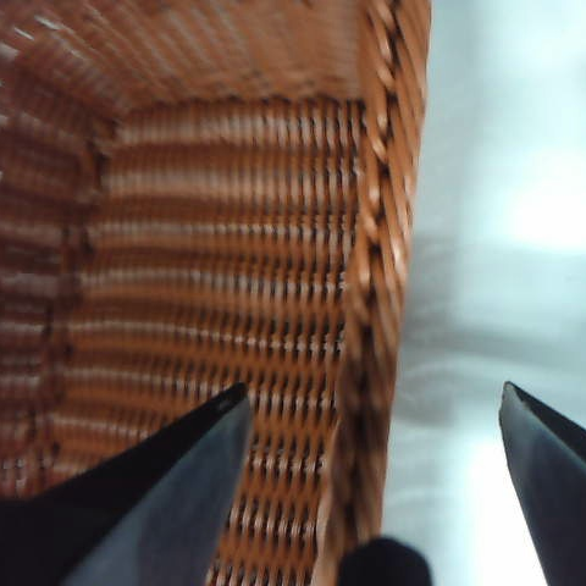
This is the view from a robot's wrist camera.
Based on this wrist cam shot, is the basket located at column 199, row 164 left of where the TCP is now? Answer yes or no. Yes.
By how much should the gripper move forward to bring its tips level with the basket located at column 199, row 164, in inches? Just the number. 5.1
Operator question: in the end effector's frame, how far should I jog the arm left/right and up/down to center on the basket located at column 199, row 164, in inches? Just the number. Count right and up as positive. -2.9, 1.5
